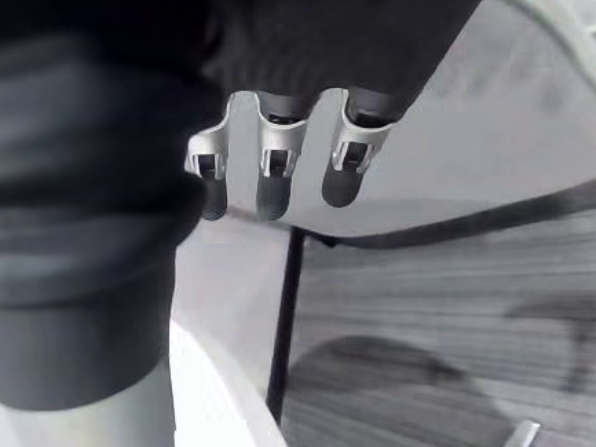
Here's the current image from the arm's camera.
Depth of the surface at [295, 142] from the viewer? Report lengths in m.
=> 0.139 meters
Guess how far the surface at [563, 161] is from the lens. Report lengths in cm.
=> 47.9 centimeters
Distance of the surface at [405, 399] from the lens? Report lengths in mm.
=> 743 millimeters
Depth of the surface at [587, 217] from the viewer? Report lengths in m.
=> 0.638 meters
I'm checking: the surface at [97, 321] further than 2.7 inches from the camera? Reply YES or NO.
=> NO
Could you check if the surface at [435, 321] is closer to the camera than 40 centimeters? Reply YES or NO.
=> NO
